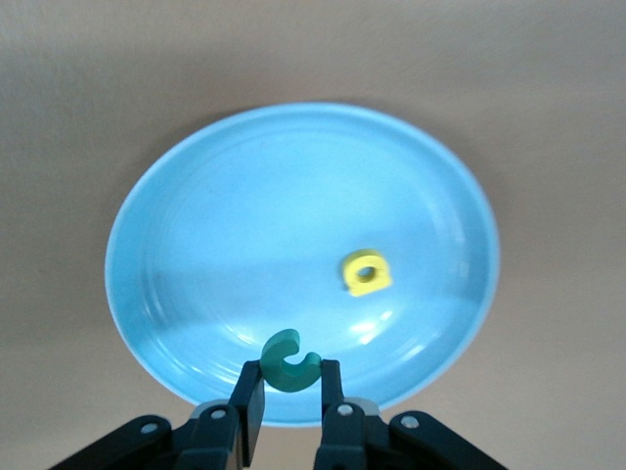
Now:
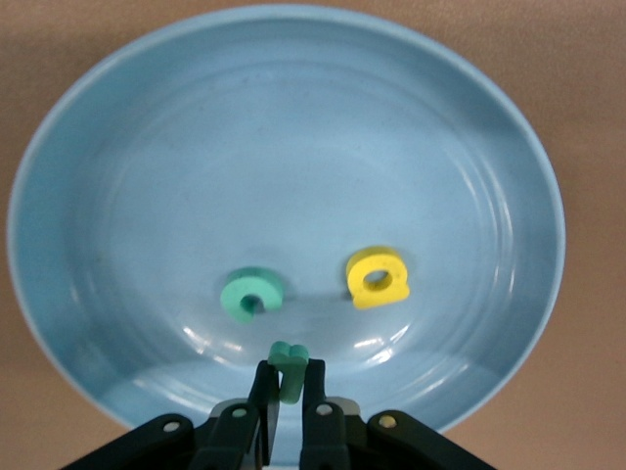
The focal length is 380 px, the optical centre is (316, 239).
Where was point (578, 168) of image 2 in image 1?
[505, 182]
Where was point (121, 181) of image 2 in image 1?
[175, 218]
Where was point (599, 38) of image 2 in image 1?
[505, 95]
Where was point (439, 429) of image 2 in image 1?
[421, 382]
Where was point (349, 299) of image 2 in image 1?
[346, 289]
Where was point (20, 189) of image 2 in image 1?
[114, 233]
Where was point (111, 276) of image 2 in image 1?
[167, 287]
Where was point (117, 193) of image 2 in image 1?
[172, 227]
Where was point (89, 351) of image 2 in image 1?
[155, 344]
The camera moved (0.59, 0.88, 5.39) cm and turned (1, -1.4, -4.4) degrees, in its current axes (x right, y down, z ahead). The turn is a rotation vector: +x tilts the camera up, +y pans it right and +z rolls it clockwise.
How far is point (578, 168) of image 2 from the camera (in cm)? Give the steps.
Match in image 1: (505, 182)
Lens distortion: small
Without the rotation = (505, 182) rotated by (-1, 1.4, 4.4) degrees = (520, 203)
Disparity in x = 520 - 578 = -58 px
Pixels from centre = 520 - 316 = 204 px
Depth = (focal length * move right - pixels from centre * move ahead) / disparity = (380 * 0.59 - 204 * 5.39) / (-58) = (224.2 - 1099.56) / (-58) = -875.36 / (-58) = 15.1 cm
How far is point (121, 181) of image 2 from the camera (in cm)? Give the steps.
Match in image 1: (175, 218)
Lens distortion: small
Without the rotation = (175, 218) rotated by (-1, 1.4, 4.4) degrees = (187, 214)
Disparity in x = 187 - 121 = 66 px
Pixels from centre = 187 - 316 = -129 px
Depth = (focal length * move right - pixels from centre * move ahead) / disparity = (380 * 0.59 - (-129) * 5.39) / 66 = (224.2 - (-695.31)) / 66 = 919.51 / 66 = 13.9 cm
